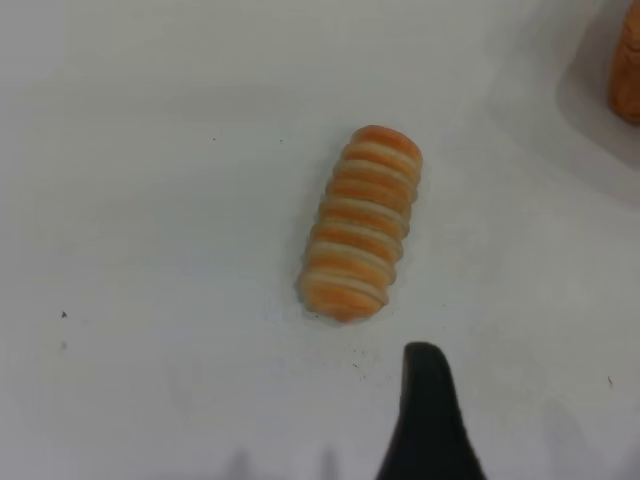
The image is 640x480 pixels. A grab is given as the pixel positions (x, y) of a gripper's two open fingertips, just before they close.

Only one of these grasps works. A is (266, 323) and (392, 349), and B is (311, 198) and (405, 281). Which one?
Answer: B

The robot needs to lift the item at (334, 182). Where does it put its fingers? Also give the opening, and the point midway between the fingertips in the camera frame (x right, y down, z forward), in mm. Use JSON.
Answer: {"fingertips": [[303, 207], [416, 247]], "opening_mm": 86, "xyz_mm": [24, -14, 438]}

